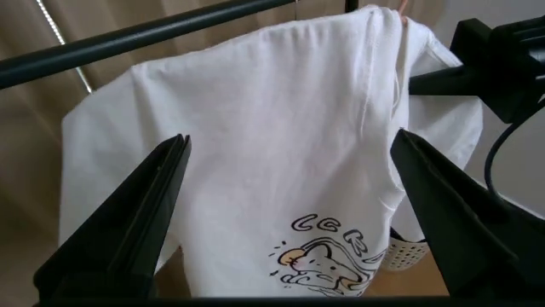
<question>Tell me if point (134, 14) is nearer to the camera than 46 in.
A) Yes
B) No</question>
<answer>A) Yes</answer>
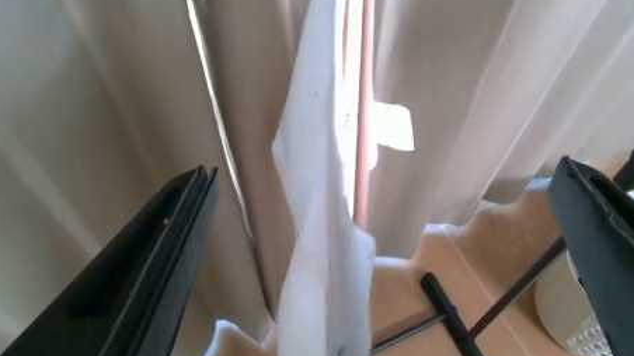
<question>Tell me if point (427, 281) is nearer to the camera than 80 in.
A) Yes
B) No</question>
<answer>A) Yes</answer>
